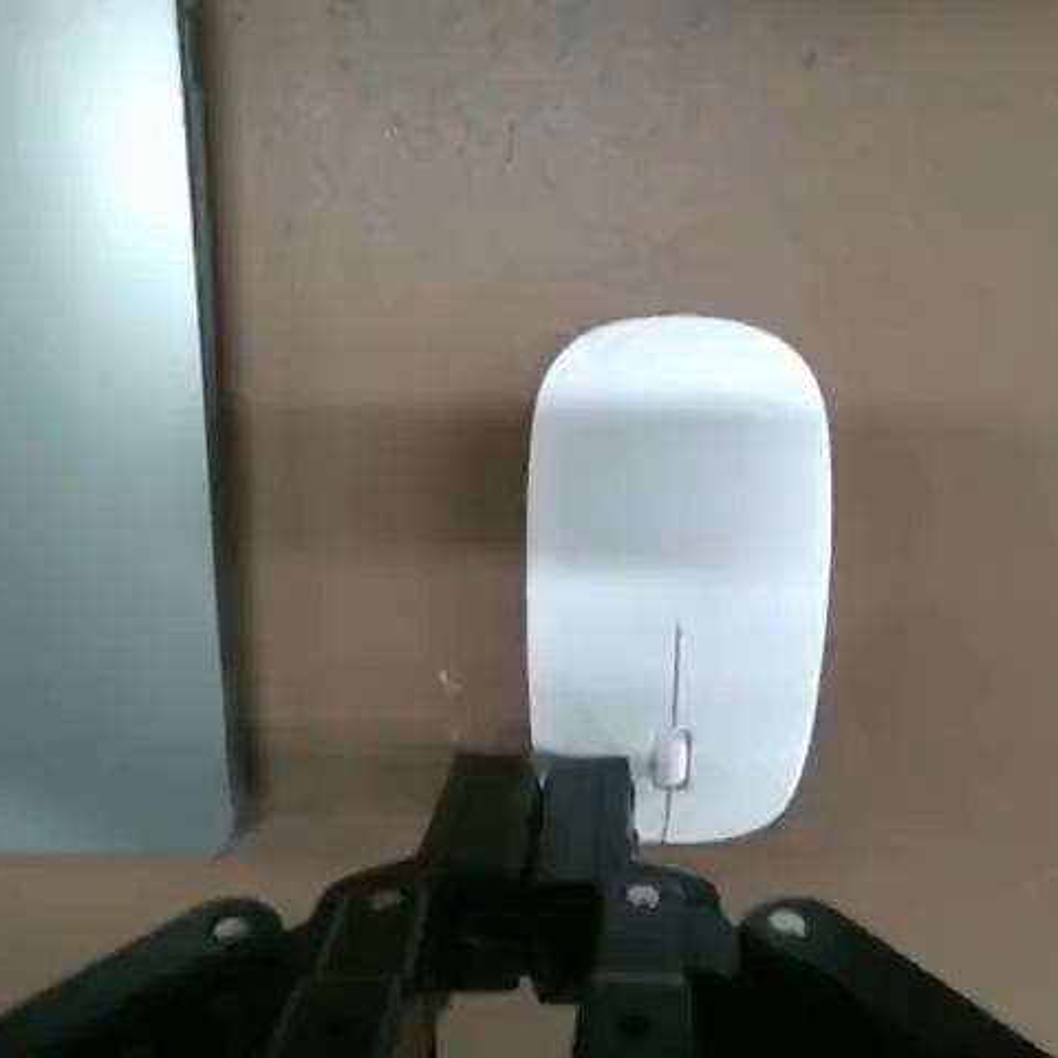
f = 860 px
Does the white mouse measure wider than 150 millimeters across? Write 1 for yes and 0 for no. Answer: 0
